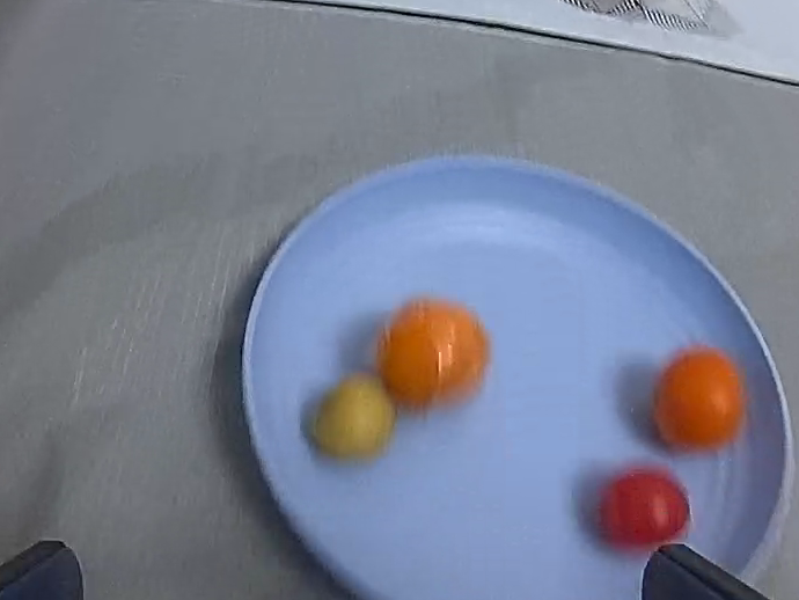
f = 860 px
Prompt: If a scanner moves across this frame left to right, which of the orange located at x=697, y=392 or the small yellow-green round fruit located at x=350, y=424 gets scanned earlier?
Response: The small yellow-green round fruit.

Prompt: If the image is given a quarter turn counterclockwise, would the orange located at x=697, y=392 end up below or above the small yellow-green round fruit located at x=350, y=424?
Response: Above.

